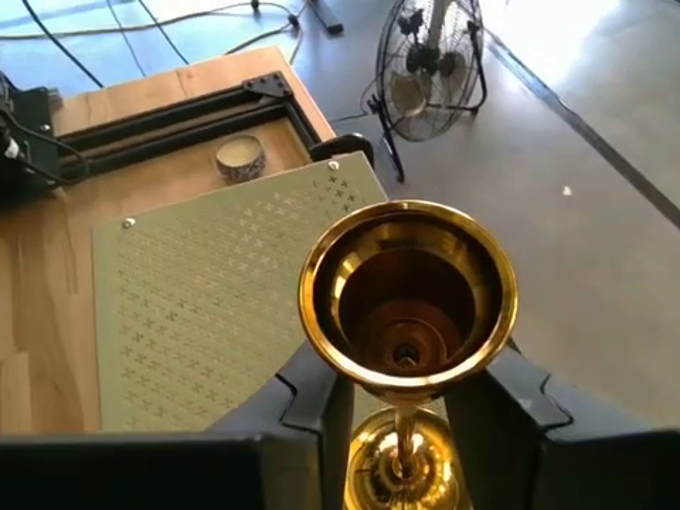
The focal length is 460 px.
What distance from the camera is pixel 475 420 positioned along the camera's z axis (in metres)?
0.080

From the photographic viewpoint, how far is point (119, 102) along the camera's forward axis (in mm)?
684

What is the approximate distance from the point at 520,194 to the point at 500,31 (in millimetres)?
1115

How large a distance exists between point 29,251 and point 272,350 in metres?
0.406

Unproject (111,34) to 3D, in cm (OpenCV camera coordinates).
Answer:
(-114.1, -110.0, 232.5)

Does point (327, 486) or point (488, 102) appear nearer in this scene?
point (327, 486)

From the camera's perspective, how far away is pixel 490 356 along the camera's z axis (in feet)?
0.226

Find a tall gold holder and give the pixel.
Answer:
[410,296]

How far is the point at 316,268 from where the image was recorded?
0.082 m

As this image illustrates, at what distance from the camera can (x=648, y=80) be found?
2.007 meters

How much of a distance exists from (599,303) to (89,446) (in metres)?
1.597

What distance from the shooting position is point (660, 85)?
198.4 centimetres

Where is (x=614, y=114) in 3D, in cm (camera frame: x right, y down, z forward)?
(116.8, -60.1, 189.2)

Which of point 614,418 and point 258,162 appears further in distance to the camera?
point 258,162

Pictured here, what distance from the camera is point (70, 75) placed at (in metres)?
2.124

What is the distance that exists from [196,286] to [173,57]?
7.248 feet

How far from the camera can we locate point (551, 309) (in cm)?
139.1

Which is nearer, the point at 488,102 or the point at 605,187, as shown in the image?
the point at 605,187
